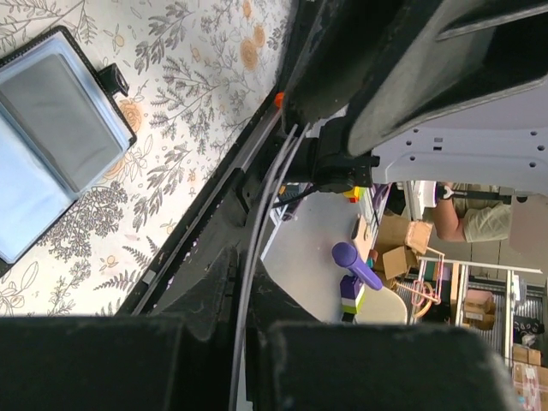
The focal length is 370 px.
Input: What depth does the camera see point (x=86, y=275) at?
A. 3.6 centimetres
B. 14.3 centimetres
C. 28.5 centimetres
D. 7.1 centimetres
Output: C
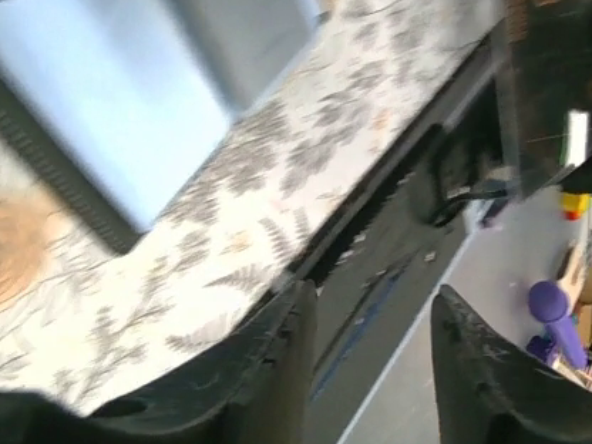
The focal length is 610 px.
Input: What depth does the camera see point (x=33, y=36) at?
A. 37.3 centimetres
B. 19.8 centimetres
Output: B
